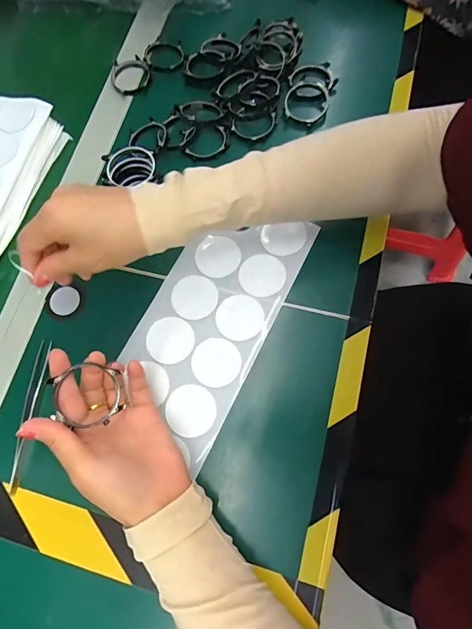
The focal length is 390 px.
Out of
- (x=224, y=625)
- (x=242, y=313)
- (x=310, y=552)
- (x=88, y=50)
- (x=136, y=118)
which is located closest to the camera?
(x=224, y=625)

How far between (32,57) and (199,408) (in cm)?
62.5

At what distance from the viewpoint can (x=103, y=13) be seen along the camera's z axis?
1.726 ft

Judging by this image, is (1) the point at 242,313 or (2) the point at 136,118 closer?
(1) the point at 242,313

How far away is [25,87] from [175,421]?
650 millimetres

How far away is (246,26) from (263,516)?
0.717 meters

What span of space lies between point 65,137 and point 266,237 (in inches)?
10.57

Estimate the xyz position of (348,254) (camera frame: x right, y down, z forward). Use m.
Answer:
(0.103, -0.055, 0.370)

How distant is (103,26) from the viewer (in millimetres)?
544

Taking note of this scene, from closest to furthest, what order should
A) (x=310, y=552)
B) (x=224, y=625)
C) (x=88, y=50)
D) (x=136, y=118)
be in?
(x=224, y=625)
(x=310, y=552)
(x=136, y=118)
(x=88, y=50)

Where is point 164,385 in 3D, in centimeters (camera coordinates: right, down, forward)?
(-6.2, 6.2, 33.9)

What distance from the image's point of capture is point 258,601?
25.3cm

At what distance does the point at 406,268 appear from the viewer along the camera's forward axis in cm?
119.3

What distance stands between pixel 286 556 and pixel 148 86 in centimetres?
68.2

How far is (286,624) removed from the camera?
0.257 m

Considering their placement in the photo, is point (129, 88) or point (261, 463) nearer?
point (129, 88)

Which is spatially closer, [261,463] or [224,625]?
[224,625]

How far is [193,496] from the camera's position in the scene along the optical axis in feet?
0.885

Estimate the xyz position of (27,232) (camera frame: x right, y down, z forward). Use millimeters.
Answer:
(-148, -58, 273)

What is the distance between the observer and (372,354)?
0.459 meters

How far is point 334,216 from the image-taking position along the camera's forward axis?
331 millimetres

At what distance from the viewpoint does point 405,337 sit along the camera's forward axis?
19.00 inches

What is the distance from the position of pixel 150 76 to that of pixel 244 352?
347 millimetres
